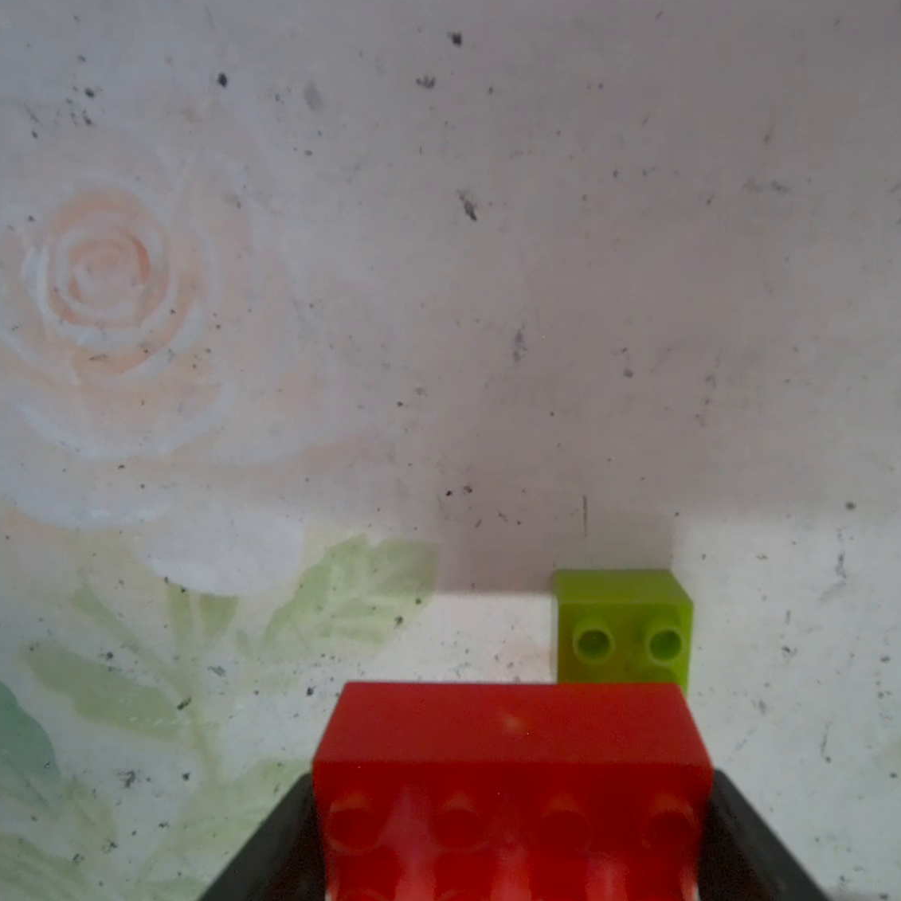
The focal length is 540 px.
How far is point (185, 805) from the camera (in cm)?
16.1
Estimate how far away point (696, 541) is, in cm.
14.1
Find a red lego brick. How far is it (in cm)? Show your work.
Location: (492, 795)
Endpoints: (317, 807), (705, 808)
Size in pixels = √((705 - 317)² + (808 - 807)²) = 388 px
Real size ≈ 6.1 cm
Distance from the camera = focal length × real size / size in pixels = 540 × 6.1 / 388 = 8.5 cm
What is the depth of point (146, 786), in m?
0.16
